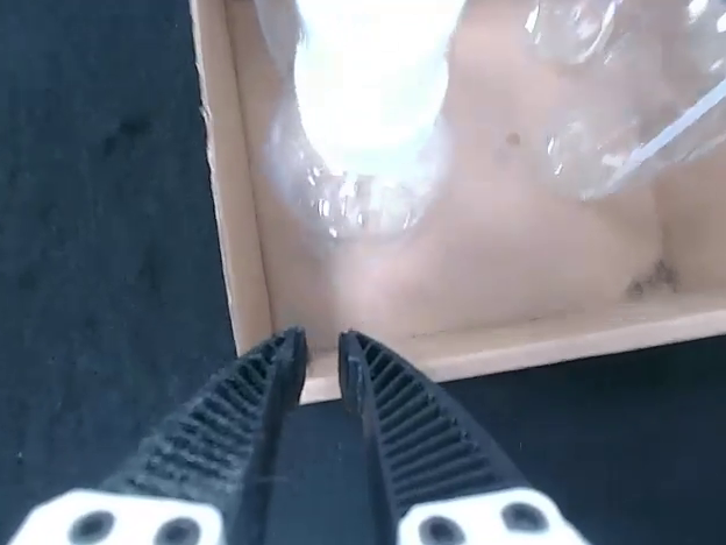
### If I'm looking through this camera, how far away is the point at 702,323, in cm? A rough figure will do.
15 cm

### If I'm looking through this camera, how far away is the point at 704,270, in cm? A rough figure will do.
18 cm

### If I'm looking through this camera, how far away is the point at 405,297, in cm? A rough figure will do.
20 cm

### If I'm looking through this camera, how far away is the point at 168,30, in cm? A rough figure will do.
20 cm

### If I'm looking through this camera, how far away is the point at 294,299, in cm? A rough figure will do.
19 cm

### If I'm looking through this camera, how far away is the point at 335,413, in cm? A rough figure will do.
19 cm

